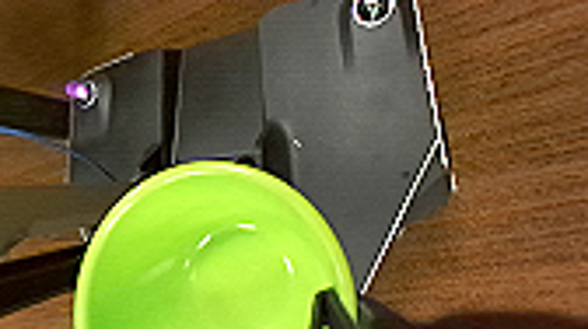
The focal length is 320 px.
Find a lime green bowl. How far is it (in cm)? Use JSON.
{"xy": [211, 257], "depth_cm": 16.6}
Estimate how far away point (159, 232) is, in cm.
15.0
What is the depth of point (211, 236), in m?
0.165
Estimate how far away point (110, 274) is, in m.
0.139
